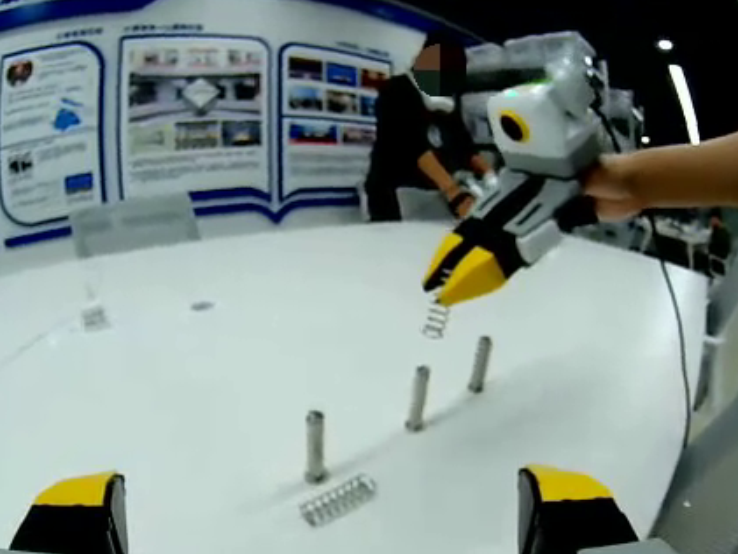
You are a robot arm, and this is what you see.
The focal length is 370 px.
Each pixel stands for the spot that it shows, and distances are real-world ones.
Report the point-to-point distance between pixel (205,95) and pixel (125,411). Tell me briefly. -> It's about 7.0 ft.
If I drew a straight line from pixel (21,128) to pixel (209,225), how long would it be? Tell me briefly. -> Close to 4.4 ft.
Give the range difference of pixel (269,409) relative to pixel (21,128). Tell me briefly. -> Looks like -3.0 ft.
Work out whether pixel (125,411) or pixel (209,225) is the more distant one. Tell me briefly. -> Pixel (209,225), it's more distant.
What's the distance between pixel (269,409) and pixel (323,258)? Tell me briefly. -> It comes to 1.9 ft.
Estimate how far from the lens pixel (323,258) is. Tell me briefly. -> Somewhere near 2.8 ft.
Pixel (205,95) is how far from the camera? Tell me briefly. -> 6.1 ft or so.
